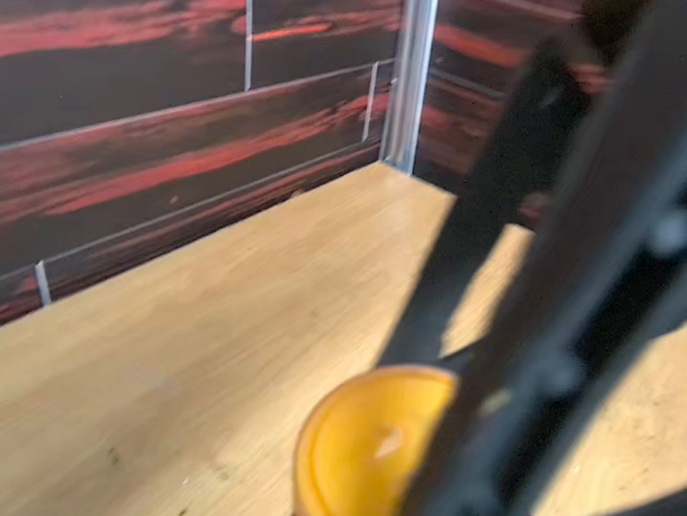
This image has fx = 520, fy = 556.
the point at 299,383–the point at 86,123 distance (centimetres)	27.2
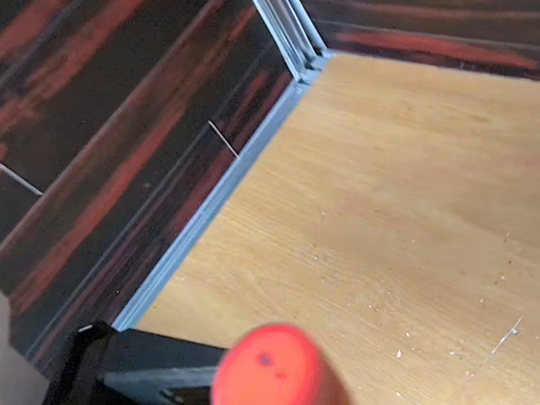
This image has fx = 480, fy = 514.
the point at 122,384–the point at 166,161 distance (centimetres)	62.4
